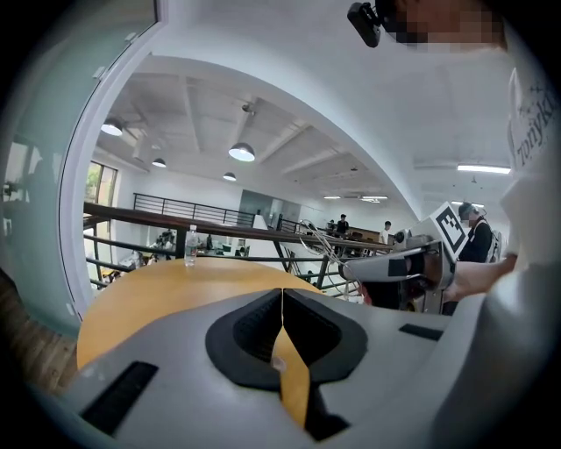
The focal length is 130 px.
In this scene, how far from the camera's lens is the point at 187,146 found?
14.416 ft

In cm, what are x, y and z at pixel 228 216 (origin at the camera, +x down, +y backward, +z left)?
(-29.7, -564.8, 238.7)

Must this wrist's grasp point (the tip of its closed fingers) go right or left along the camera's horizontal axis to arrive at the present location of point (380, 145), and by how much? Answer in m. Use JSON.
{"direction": "right", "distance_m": 1.642}

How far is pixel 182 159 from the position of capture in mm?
4610

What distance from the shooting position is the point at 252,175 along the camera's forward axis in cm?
596.2

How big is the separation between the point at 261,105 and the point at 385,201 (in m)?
6.18

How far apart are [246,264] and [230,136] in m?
4.76

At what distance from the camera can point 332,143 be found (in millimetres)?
3391

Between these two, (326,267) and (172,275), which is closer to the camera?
(172,275)

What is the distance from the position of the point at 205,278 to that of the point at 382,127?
3105 millimetres

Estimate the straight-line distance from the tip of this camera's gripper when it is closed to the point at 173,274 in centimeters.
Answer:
67.3

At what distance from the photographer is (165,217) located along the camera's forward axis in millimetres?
669

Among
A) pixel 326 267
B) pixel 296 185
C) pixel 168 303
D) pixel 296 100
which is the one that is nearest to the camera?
pixel 168 303

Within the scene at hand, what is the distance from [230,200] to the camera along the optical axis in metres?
5.74

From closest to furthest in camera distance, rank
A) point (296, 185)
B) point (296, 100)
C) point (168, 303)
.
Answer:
point (168, 303)
point (296, 100)
point (296, 185)

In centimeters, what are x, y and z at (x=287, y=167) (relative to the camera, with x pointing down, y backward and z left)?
(-252.9, -580.7, -24.0)

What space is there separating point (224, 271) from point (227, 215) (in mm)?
5428

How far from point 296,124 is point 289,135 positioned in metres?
0.51

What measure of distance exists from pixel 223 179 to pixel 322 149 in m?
4.25

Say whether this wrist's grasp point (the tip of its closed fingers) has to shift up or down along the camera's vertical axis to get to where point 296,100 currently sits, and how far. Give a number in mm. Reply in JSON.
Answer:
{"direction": "up", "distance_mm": 1149}

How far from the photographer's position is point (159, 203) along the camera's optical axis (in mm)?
4496

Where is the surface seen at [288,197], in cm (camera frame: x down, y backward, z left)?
(-130.4, -676.3, -36.2)

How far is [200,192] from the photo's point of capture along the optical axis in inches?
204.63

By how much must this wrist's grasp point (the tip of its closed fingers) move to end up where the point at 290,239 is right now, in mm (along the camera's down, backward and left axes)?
(92, -1006, -67)

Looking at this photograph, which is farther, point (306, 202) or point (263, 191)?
point (306, 202)

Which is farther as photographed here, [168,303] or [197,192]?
[197,192]

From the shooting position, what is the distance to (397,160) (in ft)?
7.00
